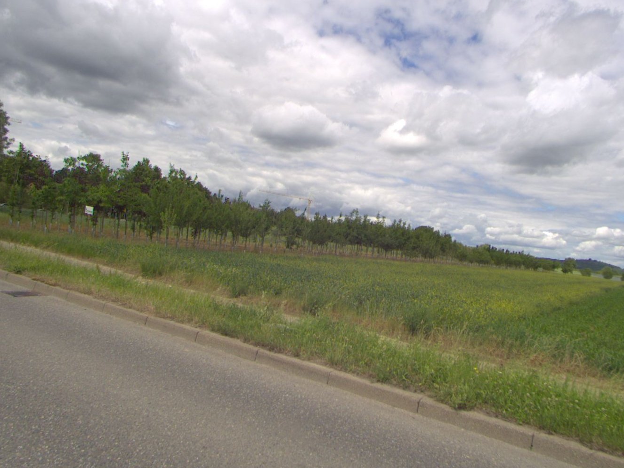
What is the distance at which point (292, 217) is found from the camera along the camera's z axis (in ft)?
162

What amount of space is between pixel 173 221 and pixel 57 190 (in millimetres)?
7304

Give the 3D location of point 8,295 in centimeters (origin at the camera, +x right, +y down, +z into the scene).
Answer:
(-481, 94, 758)

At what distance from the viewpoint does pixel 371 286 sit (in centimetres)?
1787

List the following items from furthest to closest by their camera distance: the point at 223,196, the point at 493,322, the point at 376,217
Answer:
the point at 376,217 → the point at 223,196 → the point at 493,322

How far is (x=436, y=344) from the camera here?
38.6 feet

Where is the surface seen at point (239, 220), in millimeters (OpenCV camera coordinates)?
(-5662, -1050, 36709)

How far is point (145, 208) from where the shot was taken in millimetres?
33110

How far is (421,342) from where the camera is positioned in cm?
1191

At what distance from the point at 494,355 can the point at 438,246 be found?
64679 millimetres

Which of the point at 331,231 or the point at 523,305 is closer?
the point at 523,305

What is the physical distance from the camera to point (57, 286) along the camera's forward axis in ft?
26.5

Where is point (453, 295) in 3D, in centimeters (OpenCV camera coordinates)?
(582, 242, 1874)

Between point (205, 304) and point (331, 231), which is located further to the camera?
point (331, 231)

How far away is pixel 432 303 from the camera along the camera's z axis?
13.7 metres

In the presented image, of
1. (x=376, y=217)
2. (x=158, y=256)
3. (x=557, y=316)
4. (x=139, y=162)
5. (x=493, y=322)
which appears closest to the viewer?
(x=493, y=322)

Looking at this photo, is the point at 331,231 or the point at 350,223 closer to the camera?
the point at 331,231

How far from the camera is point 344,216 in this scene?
62556 mm

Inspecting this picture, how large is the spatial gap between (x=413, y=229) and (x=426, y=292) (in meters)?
62.0

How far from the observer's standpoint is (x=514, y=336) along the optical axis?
462 inches

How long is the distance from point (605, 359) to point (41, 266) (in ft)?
40.2

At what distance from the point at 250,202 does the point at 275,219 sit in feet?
13.1

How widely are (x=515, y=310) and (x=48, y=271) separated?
13483 millimetres
